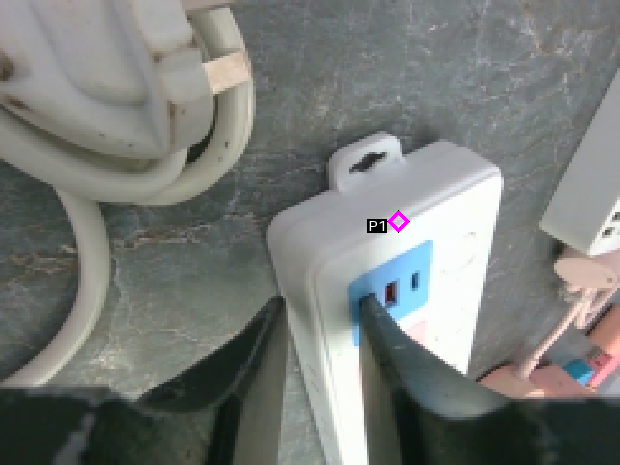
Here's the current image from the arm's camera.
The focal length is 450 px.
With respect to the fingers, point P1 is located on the right.
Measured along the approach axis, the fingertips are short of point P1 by 1.2 centimetres.
